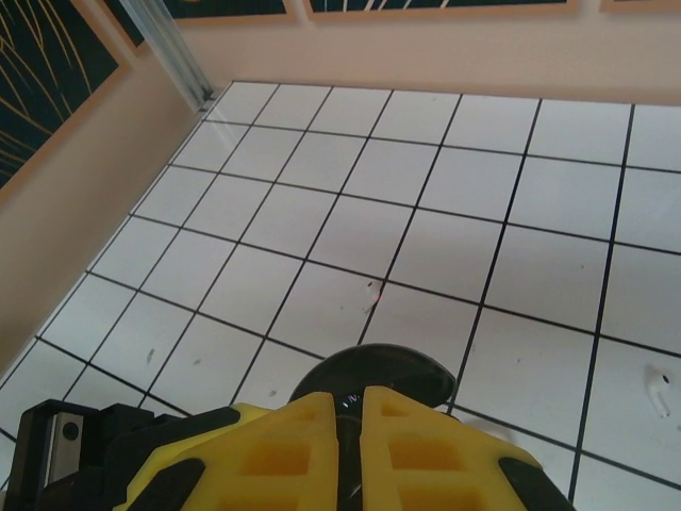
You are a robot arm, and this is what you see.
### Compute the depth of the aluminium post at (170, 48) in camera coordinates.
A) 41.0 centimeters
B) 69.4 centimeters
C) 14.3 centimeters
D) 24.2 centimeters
B

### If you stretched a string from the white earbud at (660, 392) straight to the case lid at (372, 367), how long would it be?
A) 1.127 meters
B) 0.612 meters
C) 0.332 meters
C

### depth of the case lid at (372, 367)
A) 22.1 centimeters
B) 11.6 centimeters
B

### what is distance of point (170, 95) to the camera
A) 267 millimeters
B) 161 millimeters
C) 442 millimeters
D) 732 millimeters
D

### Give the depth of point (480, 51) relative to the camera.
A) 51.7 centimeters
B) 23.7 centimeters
A

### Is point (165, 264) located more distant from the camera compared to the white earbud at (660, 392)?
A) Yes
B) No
A

